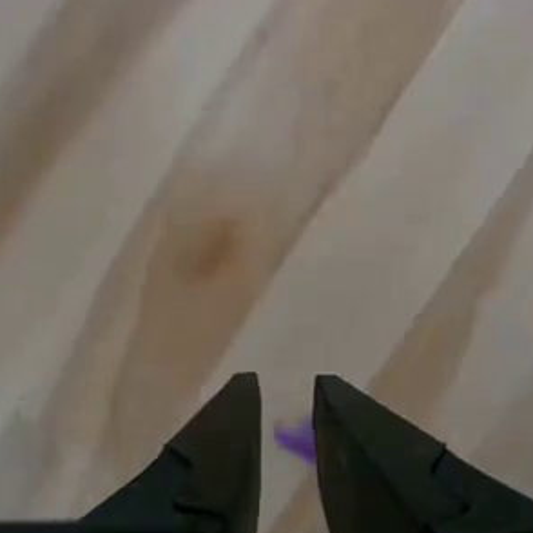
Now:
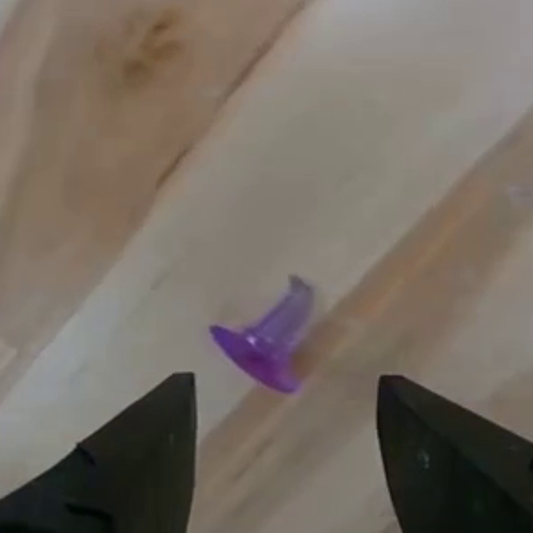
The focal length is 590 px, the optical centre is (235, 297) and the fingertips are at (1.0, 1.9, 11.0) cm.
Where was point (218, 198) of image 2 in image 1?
[269, 339]
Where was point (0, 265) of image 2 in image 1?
[115, 411]
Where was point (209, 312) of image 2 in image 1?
[272, 419]
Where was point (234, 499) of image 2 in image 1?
out of view
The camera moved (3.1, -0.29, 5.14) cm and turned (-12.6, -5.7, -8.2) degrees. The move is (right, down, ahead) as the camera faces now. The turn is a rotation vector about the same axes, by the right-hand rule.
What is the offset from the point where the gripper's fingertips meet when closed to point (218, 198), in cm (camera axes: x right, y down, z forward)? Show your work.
Same point in image 1: (269, 339)
Lens distortion: small
Without the rotation = (269, 339) rotated by (12.6, 5.7, 8.2) degrees = (332, 217)
Parallax in x = 332 − 218 = 114 px
Pixels from centre = 332 − 235 = 97 px
Depth = (focal length × move right − pixels from centre × move ahead) / parallax = (590 × 3.1 − 97 × 5.14) / 114 = (1829 − 498.58) / 114 = 1330.42 / 114 = 11.7 cm
Right of the camera = (x − centre x) × depth / focal length = (218 − 235) × 11.7 / 590 = -0.3 cm
Down from the camera = (y − centre y) × depth / focal length = (198 − 297) × 11.7 / 590 = -2.0 cm
From the fingertips = (right, down, depth) − fingertips = (-0.3, -2.0, 11.7) − (1.0, 1.9, 11.0) = (-1.3, -3.9, 0.7) cm
Between the fingers? no
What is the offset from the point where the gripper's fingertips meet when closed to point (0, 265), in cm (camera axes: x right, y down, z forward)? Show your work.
Same point in image 1: (115, 411)
Lens distortion: small
Without the rotation = (115, 411) rotated by (12.6, 5.7, 8.2) degrees = (171, 266)
Parallax in x = 171 − 0 = 171 px
Pixels from centre = 171 − 235 = -64 px
Depth = (focal length × move right − pixels from centre × move ahead) / parallax = (590 × 3.1 − (-64) × 5.14) / 171 = (1829 − (-328.96)) / 171 = 2157.96 / 171 = 12.6 cm
Right of the camera = (x − centre x) × depth / focal length = (0 − 235) × 12.6 / 590 = -5.0 cm
Down from the camera = (y − centre y) × depth / focal length = (265 − 297) × 12.6 / 590 = -0.7 cm
From the fingertips = (right, down, depth) − fingertips = (-5.0, -0.7, 12.6) − (1.0, 1.9, 11.0) = (-6.0, -2.6, 1.6) cm
Between the fingers? no
